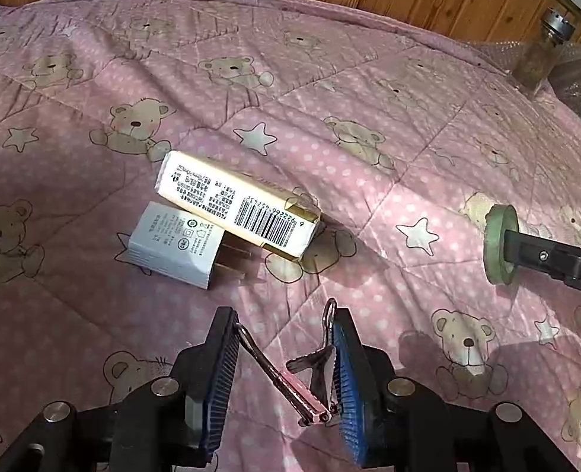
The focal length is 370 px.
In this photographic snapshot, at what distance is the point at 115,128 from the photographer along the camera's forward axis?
224 mm

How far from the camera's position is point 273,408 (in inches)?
5.86

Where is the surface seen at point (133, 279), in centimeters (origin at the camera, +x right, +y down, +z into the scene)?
(-7.7, 2.2, 16.7)

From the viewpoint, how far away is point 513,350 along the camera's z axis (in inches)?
7.80

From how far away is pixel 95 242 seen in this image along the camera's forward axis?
0.17 m

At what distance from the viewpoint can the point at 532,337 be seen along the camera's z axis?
20.9 centimetres

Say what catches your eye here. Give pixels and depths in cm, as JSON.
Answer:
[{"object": "binder clip", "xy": [303, 376], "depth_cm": 12.5}]

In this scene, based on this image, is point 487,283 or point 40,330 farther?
point 487,283

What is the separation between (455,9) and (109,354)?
0.66m

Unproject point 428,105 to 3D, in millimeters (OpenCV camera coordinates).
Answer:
(156, -145, 369)

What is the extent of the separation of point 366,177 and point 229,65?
0.562ft

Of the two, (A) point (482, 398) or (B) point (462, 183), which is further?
(B) point (462, 183)

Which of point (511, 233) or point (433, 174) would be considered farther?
point (433, 174)

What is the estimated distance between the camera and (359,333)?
0.601 feet

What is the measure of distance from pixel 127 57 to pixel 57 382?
273mm

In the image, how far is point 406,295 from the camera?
0.663 feet

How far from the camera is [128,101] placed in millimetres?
242

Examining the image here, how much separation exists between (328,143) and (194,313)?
15.5cm
